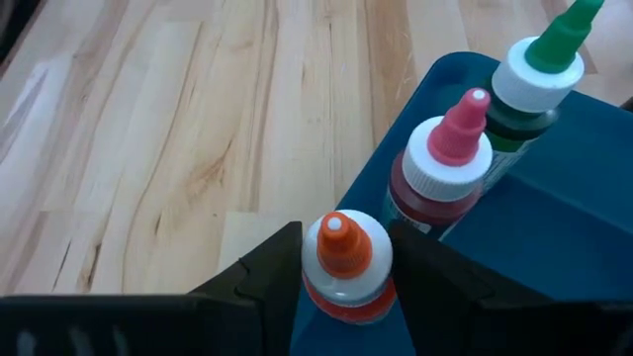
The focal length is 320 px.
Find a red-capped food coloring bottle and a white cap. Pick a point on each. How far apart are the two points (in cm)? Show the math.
Red-capped food coloring bottle: pixel (440, 167), depth ≈ 10.0 cm
White cap: pixel (532, 90), depth ≈ 11.6 cm
Gap in the image plane ≈ 4.9 cm
Depth gap = 11.6 − 10.0 = 1.6 cm
Total distance = √(gap in the image plane² + depth gap²) = √(4.9² + 1.6²) = 5.2 cm
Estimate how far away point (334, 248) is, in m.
0.082
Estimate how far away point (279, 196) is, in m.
0.208
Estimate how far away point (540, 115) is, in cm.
12.5
